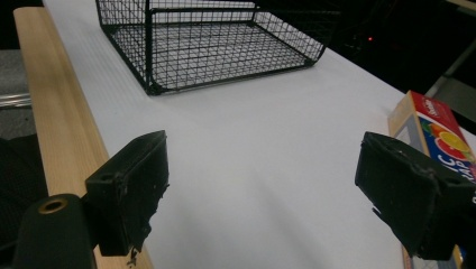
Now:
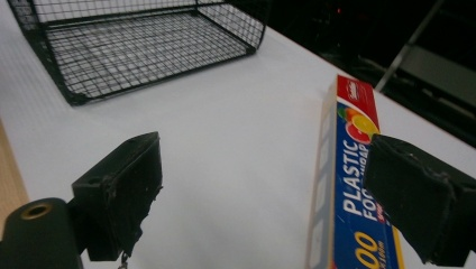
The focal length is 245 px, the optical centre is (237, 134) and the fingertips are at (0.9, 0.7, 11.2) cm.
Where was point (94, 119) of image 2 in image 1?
[170, 109]
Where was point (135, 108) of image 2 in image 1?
[206, 103]
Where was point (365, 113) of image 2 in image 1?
[451, 130]
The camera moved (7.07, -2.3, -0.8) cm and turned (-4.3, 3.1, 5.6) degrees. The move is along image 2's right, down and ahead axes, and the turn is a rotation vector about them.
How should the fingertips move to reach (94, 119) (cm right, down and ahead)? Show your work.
Match in image 1: (170, 109)
Lens distortion: small
With the camera's turn undone = (170, 109) rotated by (4.3, -3.1, -5.6) degrees = (152, 97)
Disparity in x = 152 - 94 = 58 px
Pixels from centre = 152 - 237 = -85 px
Depth = (focal length · move right - pixels from centre · move ahead) / disparity = (245 · 7.07 - (-85) · (-0.8)) / 58 = (1732.15 - 68) / 58 = 1664.15 / 58 = 28.7 cm
Right of the camera = (x - centre x) · depth / focal length = (94 - 237) · 28.7 / 245 = -16.8 cm
Down from the camera = (y - centre y) · depth / focal length = (119 - 134) · 28.7 / 245 = -1.8 cm
From the fingertips = (right, down, depth) - fingertips = (-16.8, -1.8, 28.7) - (0.9, 0.7, 11.2) = (-17.7, -2.5, 17.5) cm
Would the fingertips close on that exact spot? no
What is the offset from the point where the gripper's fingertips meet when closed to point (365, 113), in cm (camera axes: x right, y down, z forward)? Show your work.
Match in image 1: (451, 130)
Lens distortion: small
With the camera's turn undone = (451, 130) rotated by (4.3, -3.1, -5.6) degrees = (428, 93)
Disparity in x = 428 - 365 = 63 px
Pixels from centre = 428 - 237 = 191 px
Depth = (focal length · move right - pixels from centre · move ahead) / disparity = (245 · 7.07 - 191 · (-0.8)) / 63 = (1732.15 - (-152.8)) / 63 = 1884.95 / 63 = 29.9 cm
Right of the camera = (x - centre x) · depth / focal length = (365 - 237) · 29.9 / 245 = 15.6 cm
Down from the camera = (y - centre y) · depth / focal length = (113 - 134) · 29.9 / 245 = -2.6 cm
From the fingertips = (right, down, depth) - fingertips = (15.6, -2.6, 29.9) - (0.9, 0.7, 11.2) = (14.7, -3.3, 18.7) cm
Would the fingertips close on that exact spot? no
